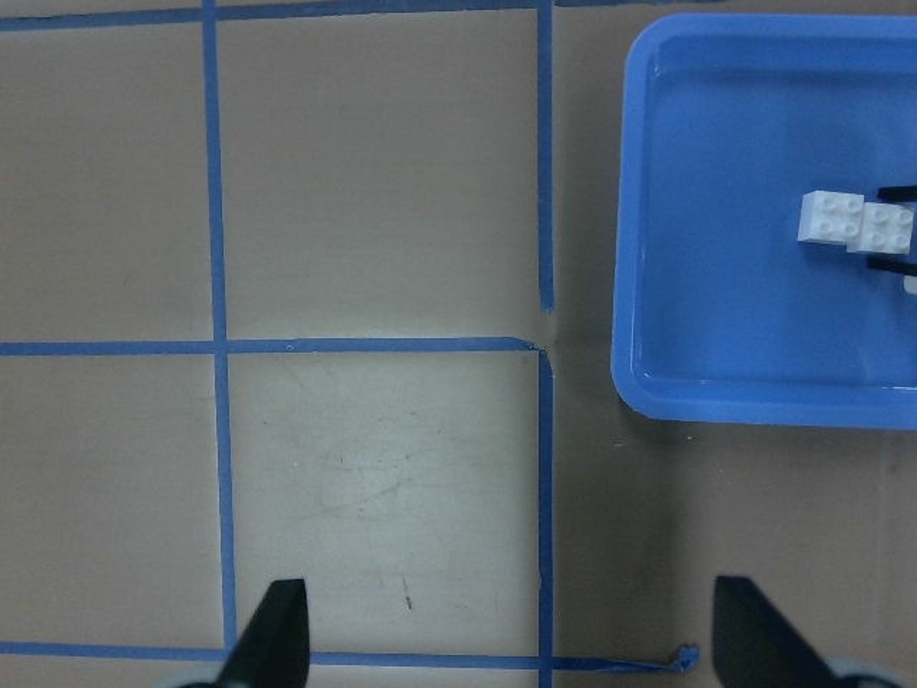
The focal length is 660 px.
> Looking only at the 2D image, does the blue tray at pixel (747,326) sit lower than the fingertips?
no
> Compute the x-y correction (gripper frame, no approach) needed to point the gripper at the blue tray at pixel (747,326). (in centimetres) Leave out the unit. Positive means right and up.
(19, 4)
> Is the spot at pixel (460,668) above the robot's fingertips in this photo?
no
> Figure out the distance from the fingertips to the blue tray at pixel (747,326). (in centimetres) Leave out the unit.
37
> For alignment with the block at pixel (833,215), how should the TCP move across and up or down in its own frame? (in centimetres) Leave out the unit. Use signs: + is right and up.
(23, 11)
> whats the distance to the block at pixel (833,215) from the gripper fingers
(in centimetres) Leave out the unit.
39
